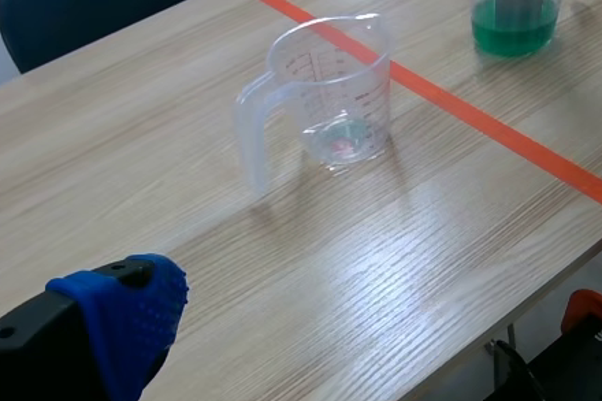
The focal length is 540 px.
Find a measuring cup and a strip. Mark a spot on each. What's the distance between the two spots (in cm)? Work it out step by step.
Measuring cup: at (334, 95), depth ≈ 37.4 cm
Strip: at (572, 174), depth ≈ 39.0 cm
Difference across the image ≈ 18.0 cm
Depth difference = 39.0 - 37.4 = 1.6 cm
Distance = sqrt(difference across the image^2 + depth difference^2) = sqrt(18.0^2 + 1.6^2) = 18.1 cm
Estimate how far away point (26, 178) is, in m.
0.49
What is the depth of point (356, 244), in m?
0.38
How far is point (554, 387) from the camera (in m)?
0.52
